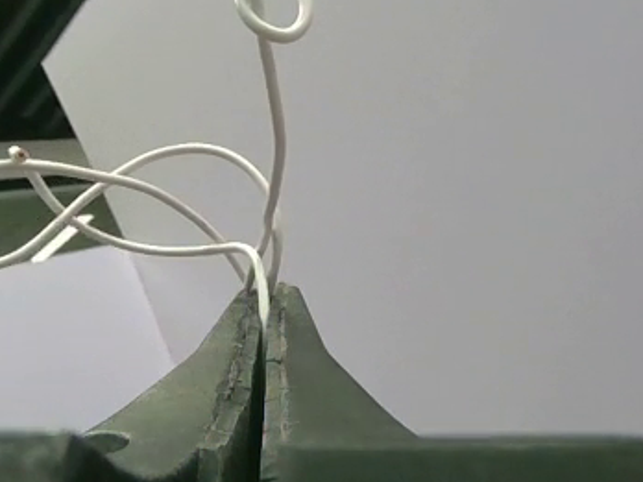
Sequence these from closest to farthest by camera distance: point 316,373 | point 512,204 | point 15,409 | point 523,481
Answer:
point 523,481 → point 316,373 → point 512,204 → point 15,409

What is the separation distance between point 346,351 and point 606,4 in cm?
36.8

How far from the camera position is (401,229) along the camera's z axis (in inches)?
24.25

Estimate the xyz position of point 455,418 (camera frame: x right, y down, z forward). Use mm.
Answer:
(111, 148, 620)

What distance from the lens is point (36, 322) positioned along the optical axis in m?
0.785

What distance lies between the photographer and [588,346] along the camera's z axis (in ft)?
1.746

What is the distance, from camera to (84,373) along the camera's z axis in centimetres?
79.3

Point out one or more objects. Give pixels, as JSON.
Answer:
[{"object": "white cable", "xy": [274, 115]}]

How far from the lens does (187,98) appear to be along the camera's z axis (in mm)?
752

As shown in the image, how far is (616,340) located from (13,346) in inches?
22.97

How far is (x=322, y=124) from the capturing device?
2.096ft

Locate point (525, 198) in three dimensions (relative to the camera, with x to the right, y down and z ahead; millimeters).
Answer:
(147, -31, 532)

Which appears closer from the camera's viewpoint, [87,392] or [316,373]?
[316,373]

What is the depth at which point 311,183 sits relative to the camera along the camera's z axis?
0.664 metres

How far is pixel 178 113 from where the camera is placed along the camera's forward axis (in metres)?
0.766

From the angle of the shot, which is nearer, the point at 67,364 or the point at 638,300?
the point at 638,300

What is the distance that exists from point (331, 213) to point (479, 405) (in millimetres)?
206

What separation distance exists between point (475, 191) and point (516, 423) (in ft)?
0.609
